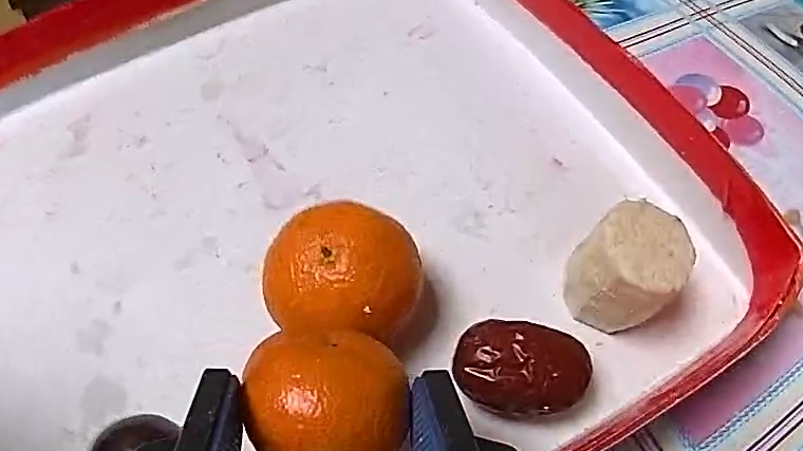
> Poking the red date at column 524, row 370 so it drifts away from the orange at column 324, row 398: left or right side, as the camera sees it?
left
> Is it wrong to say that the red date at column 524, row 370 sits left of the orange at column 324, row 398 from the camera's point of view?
yes
